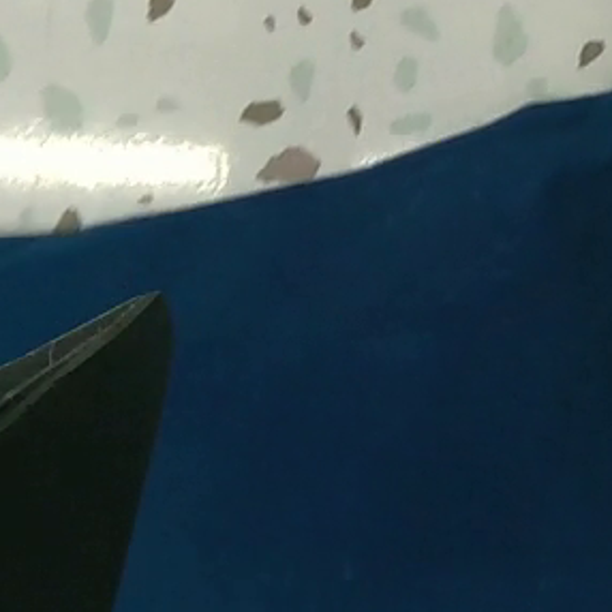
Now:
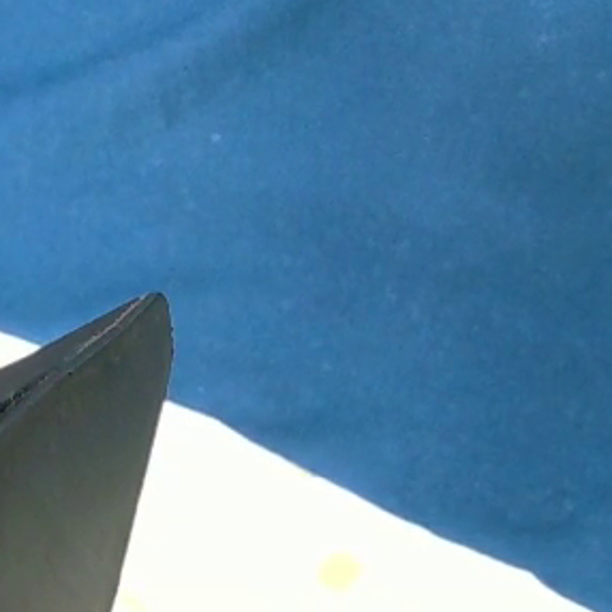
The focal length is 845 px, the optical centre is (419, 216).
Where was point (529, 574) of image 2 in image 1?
out of view
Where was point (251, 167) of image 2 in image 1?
hidden
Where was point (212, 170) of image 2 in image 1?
hidden
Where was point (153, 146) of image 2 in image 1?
hidden
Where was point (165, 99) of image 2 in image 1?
hidden
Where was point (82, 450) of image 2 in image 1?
on the gripper
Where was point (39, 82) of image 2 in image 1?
out of view
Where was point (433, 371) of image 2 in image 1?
out of view
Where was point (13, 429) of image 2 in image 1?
on the gripper
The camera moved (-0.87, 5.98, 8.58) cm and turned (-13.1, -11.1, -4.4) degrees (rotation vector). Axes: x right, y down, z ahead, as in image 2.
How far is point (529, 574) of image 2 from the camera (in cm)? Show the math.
Match in image 1: out of view, so can't triangulate
Estimated depth ≈ 23.2 cm
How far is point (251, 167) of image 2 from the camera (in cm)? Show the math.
Match in image 1: hidden, so can't triangulate
Estimated depth ≈ 22.9 cm
